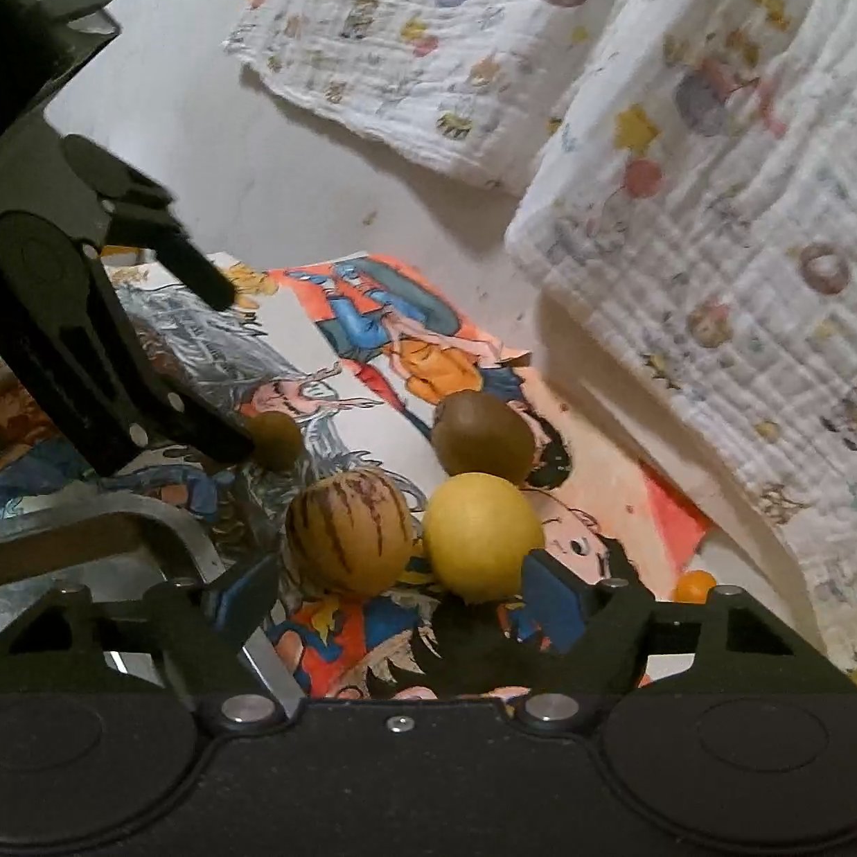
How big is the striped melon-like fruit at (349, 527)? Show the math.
Physical size ≈ 5.1 cm
Endpoints: (325, 479), (382, 591)
Apparent size = sqrt((382 - 325)^2 + (591 - 479)^2) = 126 px
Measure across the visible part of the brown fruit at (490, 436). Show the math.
Physical size ≈ 5.8 cm
Endpoints: (433, 428), (534, 443)
Apparent size = sqrt((534 - 433)^2 + (443 - 428)^2) = 102 px
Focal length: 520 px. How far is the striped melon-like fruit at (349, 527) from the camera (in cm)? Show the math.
Depth = focal length * physical size / apparent size = 520 * 5.1 / 126 = 21.0 cm
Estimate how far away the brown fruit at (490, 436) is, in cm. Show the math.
Depth = focal length * physical size / apparent size = 520 * 5.8 / 102 = 29.6 cm
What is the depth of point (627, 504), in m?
0.35
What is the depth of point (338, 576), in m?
0.19
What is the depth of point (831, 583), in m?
0.25
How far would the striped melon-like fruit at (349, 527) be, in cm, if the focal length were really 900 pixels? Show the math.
Depth = focal length * physical size / apparent size = 900 * 5.1 / 126 = 36.4 cm
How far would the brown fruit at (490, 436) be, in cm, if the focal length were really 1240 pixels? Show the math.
Depth = focal length * physical size / apparent size = 1240 * 5.8 / 102 = 70.5 cm
